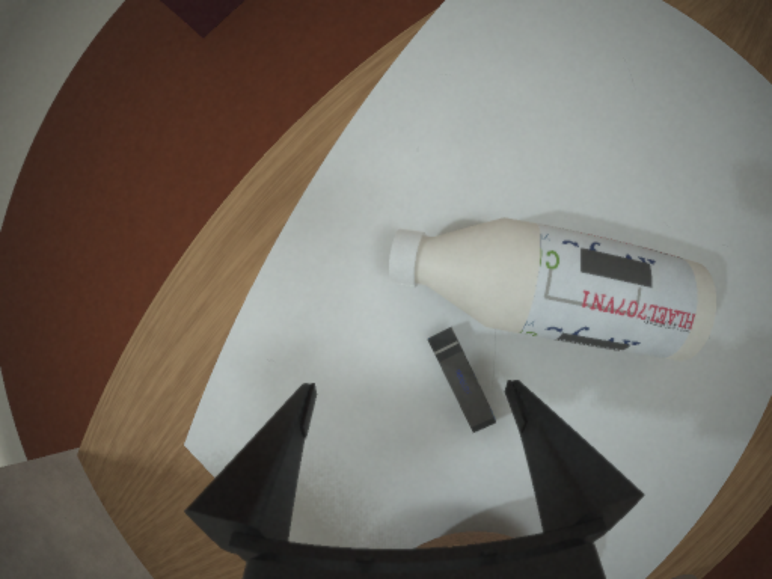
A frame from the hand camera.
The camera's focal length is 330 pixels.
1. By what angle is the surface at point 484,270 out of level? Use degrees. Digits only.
26
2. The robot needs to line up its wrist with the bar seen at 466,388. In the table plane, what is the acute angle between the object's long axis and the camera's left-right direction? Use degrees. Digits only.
63
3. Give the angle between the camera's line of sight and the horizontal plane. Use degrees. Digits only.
76
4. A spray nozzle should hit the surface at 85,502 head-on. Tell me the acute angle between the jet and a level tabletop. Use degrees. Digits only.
0
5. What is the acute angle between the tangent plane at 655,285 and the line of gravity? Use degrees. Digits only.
80
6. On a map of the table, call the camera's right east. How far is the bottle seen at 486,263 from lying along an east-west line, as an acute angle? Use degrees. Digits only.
11
